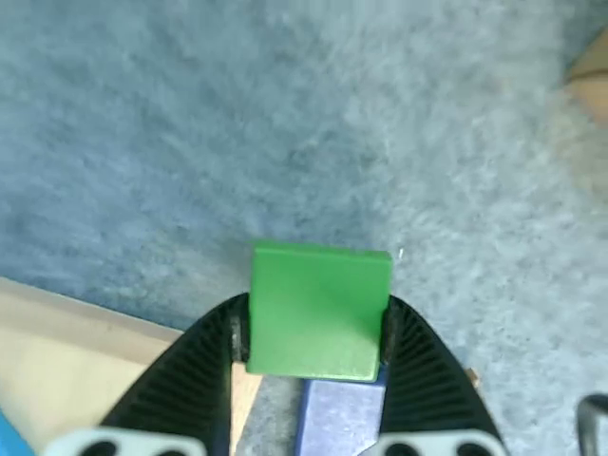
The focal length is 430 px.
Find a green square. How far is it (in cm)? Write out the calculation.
Position in the image: (317, 298)
Edge pixels: (248, 306), (381, 318)
Size in the image = √((381 − 248)² + (318 − 306)²) = 134 px
True size ≈ 3.4 cm
Depth = focal length × true size / size in the image = 430 × 3.4 / 134 = 10.9 cm
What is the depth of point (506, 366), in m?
0.151
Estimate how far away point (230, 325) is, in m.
0.107
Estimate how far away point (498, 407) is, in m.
0.155
